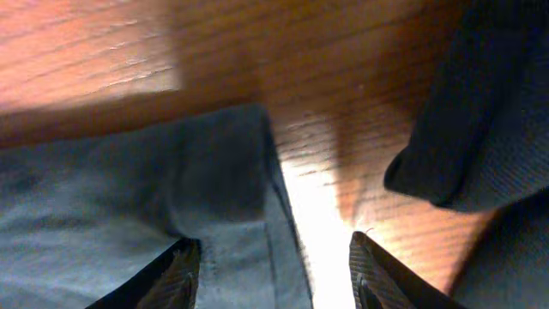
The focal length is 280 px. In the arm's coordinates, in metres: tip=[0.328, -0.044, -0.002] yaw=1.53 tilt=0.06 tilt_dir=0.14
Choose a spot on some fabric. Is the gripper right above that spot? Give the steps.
Fabric: at (105, 196)
Going straight down, the gripper lands at: (271, 238)
Gap right in the picture ≈ -0.055 m
Gap up in the picture ≈ 0.020 m
Picture right, in the arm's axes = (cos(yaw), sin(yaw)) = (cos(1.53), sin(1.53)) = (0.041, 0.999)
Picture up, in the arm's axes = (-sin(yaw), cos(yaw)) = (-0.999, 0.041)
Move = gap right * picture right + gap up * picture up = -0.055 * (0.041, 0.999) + 0.020 * (-0.999, 0.041) = (-0.022, -0.054) m
Goal = tip + move = (0.328, -0.044) + (-0.022, -0.054) = (0.306, -0.098) m
Length of the move = sqrt((-0.022)^2 + (-0.054)^2) = 0.058 m
Lined up (within 0.02 m)? 0.058 >= 0.02, so no
